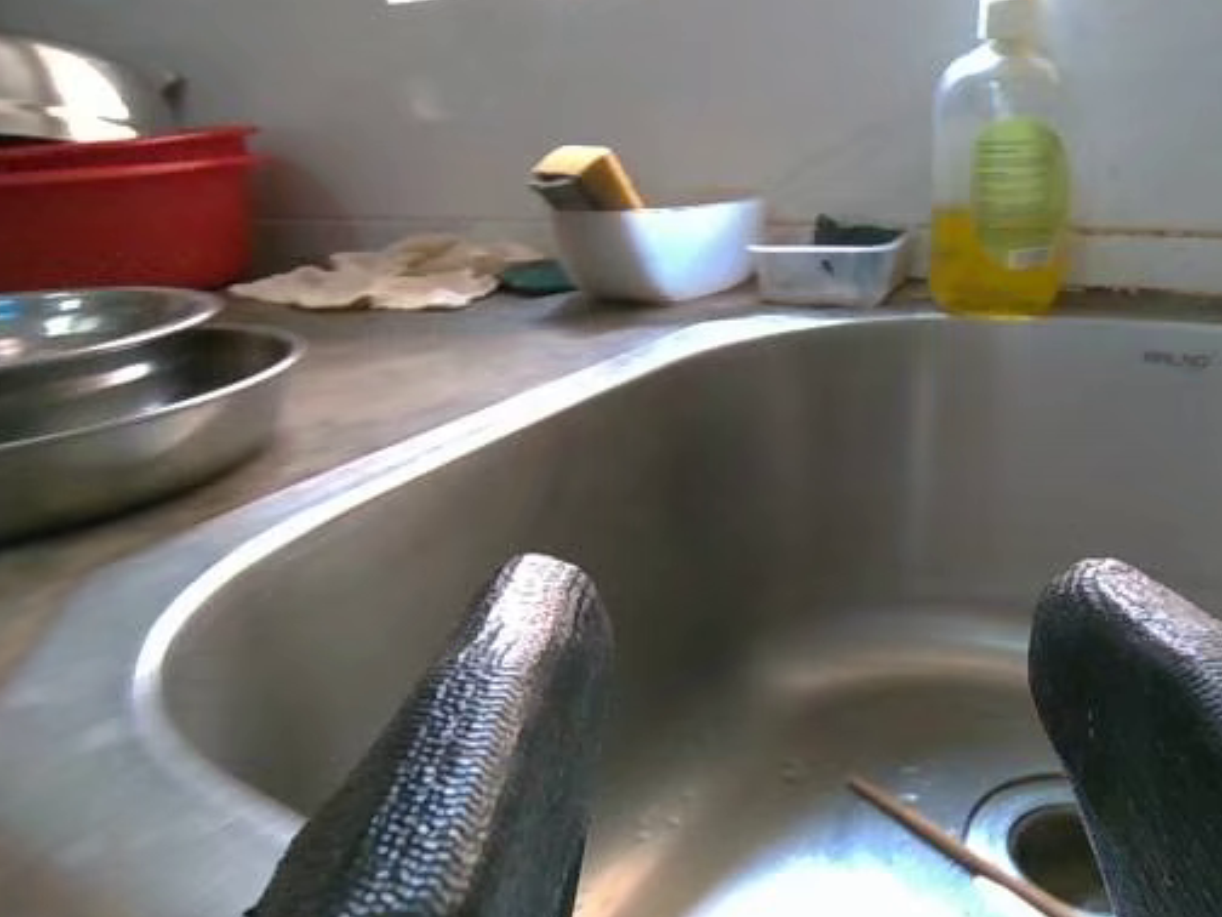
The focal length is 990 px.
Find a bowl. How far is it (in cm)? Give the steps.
Position in the image: (684, 251)
Edge pixels: (563, 261), (747, 247)
Span in pixels = √((747 − 563)² + (261 − 247)²) = 185 px
Actual span ≈ 10.7 cm
Distance = focal length × actual span ÷ span in pixels = 990 × 10.7 ÷ 185 = 57.3 cm
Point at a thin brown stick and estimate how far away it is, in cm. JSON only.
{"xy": [878, 796], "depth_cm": 46.0}
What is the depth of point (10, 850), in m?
0.156
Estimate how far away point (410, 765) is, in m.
0.064
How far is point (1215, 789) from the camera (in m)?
0.067
